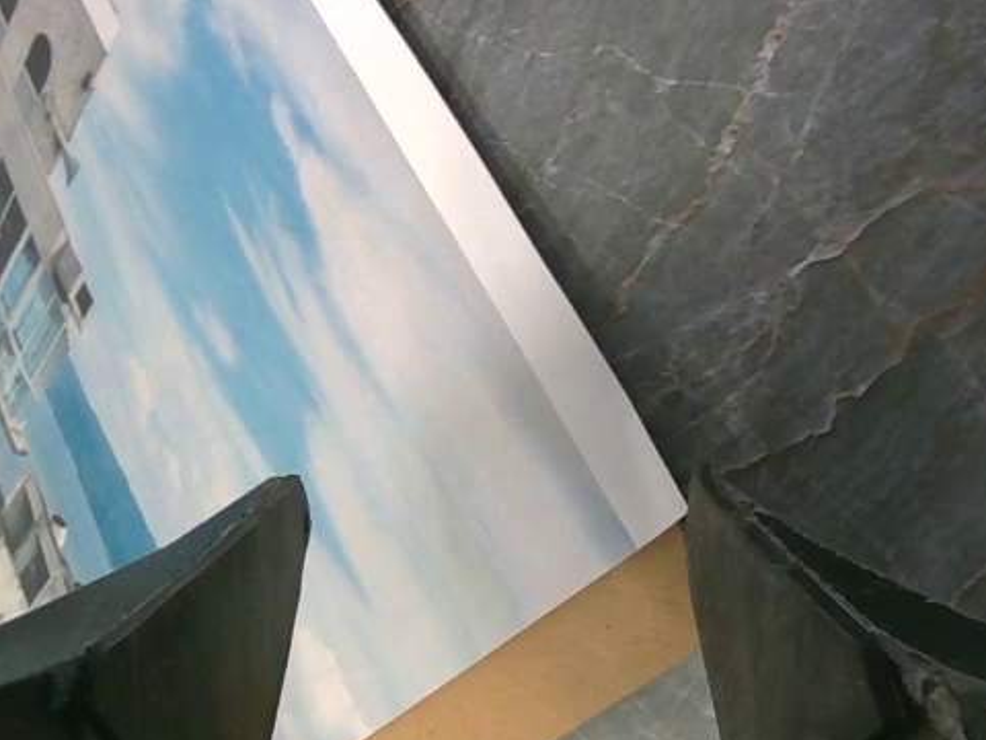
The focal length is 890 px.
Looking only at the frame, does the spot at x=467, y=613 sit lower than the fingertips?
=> yes
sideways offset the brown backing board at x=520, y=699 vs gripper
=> right by 5mm
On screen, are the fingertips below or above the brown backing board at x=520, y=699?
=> above
